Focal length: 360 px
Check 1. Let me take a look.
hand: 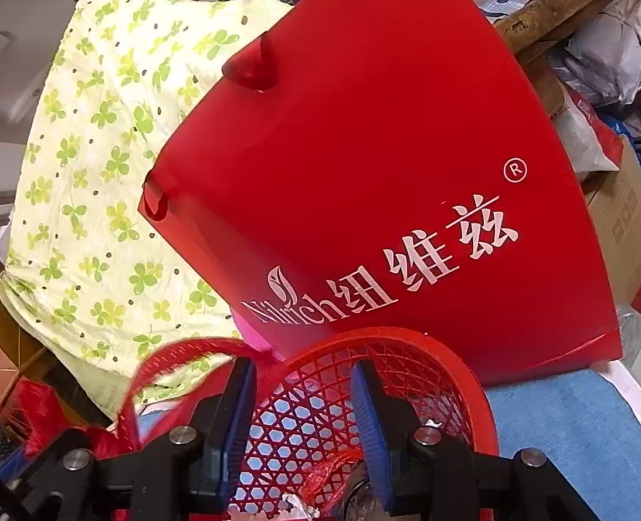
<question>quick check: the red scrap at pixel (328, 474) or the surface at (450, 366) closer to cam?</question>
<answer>the surface at (450, 366)</answer>
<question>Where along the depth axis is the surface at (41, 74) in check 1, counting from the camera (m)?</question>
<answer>2.261 meters</answer>
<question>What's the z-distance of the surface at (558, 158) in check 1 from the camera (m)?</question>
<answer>0.157 meters</answer>
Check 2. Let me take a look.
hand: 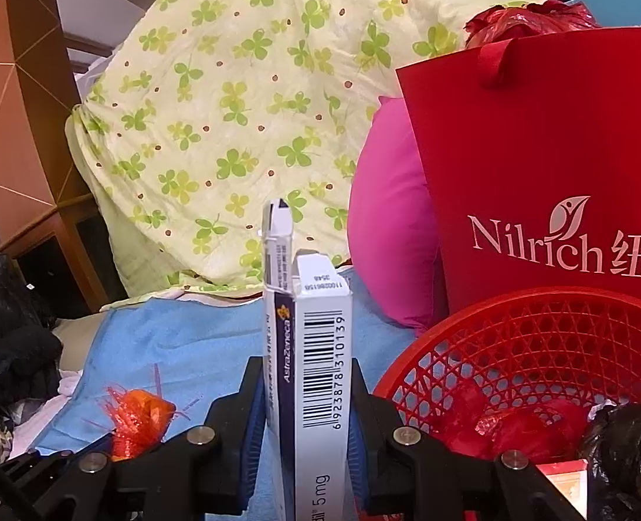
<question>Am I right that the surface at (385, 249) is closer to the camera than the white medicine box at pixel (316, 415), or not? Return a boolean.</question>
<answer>false</answer>
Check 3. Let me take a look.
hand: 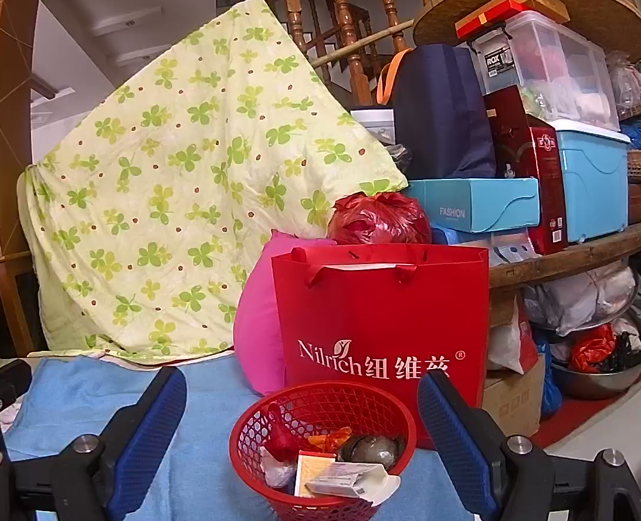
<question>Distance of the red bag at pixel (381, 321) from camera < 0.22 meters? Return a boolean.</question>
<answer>false</answer>
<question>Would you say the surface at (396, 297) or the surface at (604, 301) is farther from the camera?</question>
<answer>the surface at (604, 301)</answer>
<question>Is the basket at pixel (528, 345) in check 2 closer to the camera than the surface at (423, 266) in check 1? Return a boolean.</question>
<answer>false</answer>
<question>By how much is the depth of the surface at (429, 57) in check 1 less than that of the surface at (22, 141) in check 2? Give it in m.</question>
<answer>0.712 meters</answer>
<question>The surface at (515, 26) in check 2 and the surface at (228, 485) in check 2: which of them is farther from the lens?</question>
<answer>the surface at (515, 26) in check 2</answer>
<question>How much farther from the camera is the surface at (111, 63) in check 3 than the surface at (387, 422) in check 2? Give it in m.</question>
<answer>3.140 meters</answer>
